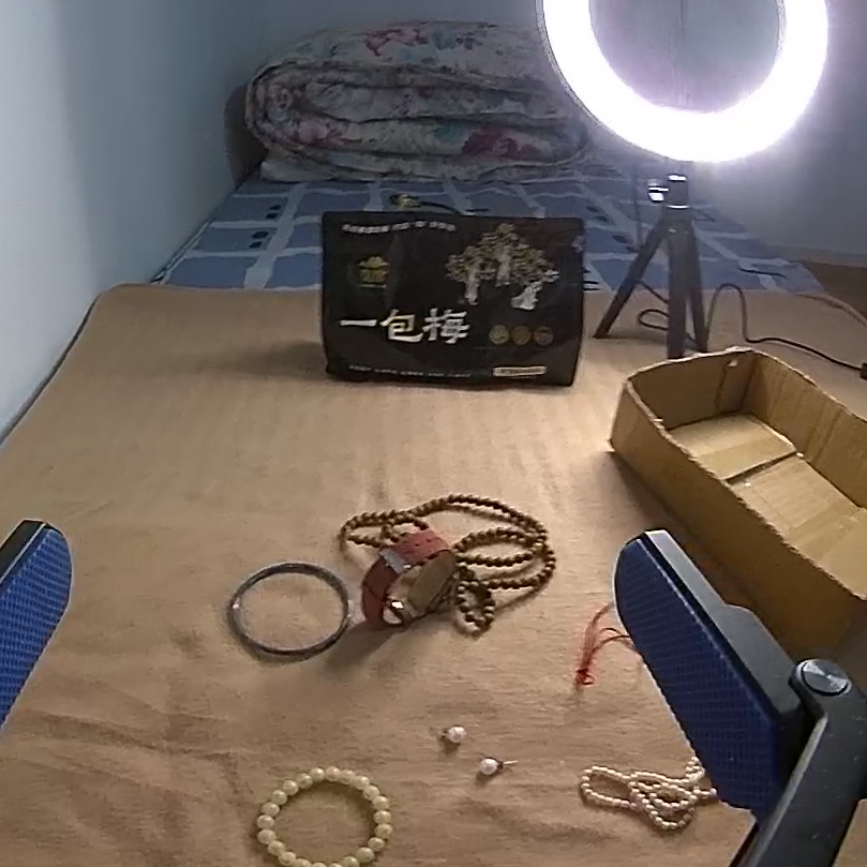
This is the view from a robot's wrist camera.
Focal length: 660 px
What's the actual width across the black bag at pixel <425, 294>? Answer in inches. The black bag at pixel <425, 294>: about 5.8 inches.
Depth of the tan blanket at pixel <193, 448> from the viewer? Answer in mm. It's 511 millimetres away.
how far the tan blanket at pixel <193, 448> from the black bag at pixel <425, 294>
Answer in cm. It's about 23.8 centimetres.
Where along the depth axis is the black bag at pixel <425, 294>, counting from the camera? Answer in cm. It's roughly 57.6 centimetres from the lens.
